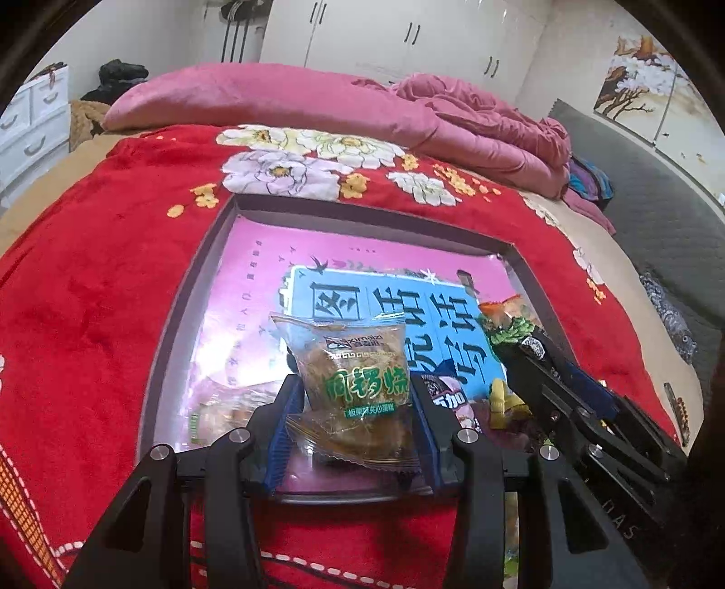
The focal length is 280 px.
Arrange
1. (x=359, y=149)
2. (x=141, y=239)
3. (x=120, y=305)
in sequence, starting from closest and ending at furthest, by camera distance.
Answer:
(x=120, y=305)
(x=141, y=239)
(x=359, y=149)

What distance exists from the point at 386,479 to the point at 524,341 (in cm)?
9.6

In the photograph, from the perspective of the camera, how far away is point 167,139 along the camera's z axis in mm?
311

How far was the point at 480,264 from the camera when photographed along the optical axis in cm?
28.0

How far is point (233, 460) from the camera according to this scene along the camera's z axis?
2.48 inches

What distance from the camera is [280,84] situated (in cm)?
41.6

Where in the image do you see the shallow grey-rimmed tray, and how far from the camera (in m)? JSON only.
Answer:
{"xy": [181, 326], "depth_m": 0.143}

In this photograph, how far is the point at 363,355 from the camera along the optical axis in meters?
0.104

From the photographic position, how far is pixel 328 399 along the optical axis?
3.83 inches

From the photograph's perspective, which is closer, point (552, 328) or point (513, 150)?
point (552, 328)

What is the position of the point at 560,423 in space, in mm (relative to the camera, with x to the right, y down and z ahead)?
(87, 48, 90)

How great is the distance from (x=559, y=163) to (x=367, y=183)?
892mm

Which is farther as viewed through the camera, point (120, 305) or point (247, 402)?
point (120, 305)

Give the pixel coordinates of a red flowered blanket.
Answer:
[91,281]

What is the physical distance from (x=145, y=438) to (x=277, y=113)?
1.744 ft

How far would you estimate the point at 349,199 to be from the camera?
0.293m

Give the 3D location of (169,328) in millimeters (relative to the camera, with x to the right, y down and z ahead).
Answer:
(-103, 10, 128)

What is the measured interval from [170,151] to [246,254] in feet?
0.883

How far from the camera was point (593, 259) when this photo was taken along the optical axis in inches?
19.37
